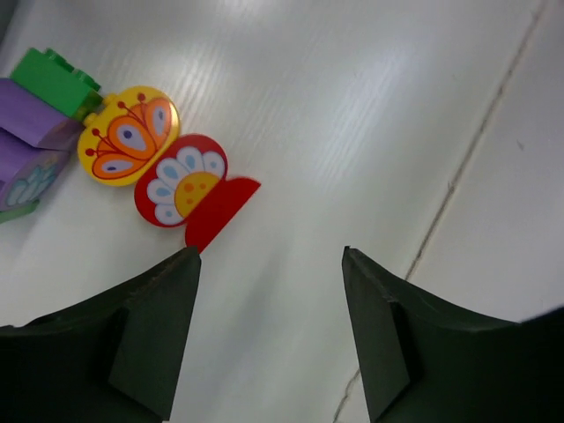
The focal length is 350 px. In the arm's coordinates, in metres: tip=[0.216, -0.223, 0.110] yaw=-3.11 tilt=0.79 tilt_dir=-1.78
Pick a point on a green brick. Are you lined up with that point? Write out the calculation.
Green brick: pixel (69, 90)
Spot straight below the gripper: (241, 221)
Gap right in the image ≈ -0.092 m
Gap up in the image ≈ 0.077 m
Image right, in the arm's axes = (cos(yaw), sin(yaw)) = (cos(-3.11), sin(-3.11)) = (-1.000, -0.032)
Image up, in the arm's axes = (-sin(yaw), cos(yaw)) = (0.032, -1.000)
Move = gap right × image right + gap up × image up = -0.092 × (-1.000, -0.032) + 0.077 × (0.032, -1.000) = (0.094, -0.074) m
Target = tip + move = (0.216, -0.223) + (0.094, -0.074) = (0.310, -0.297) m
Distance to move = √(0.094² + (-0.074)²) = 0.120 m
Lined up (within 0.02 m)? 0.120 ≥ 0.02, so no
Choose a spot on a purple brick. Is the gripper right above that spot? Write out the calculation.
Purple brick: pixel (28, 118)
Spot straight below the gripper: (241, 221)
Gap right in the image ≈ -0.105 m
Gap up in the image ≈ 0.061 m
Image right, in the arm's axes = (cos(yaw), sin(yaw)) = (cos(-3.11), sin(-3.11)) = (-1.000, -0.032)
Image up, in the arm's axes = (-sin(yaw), cos(yaw)) = (0.032, -1.000)
Move = gap right × image right + gap up × image up = -0.105 × (-1.000, -0.032) + 0.061 × (0.032, -1.000) = (0.107, -0.058) m
Target = tip + move = (0.216, -0.223) + (0.107, -0.058) = (0.323, -0.281) m
Distance to move = √(0.107² + (-0.058)²) = 0.122 m
Lined up (within 0.02 m)? 0.122 ≥ 0.02, so no
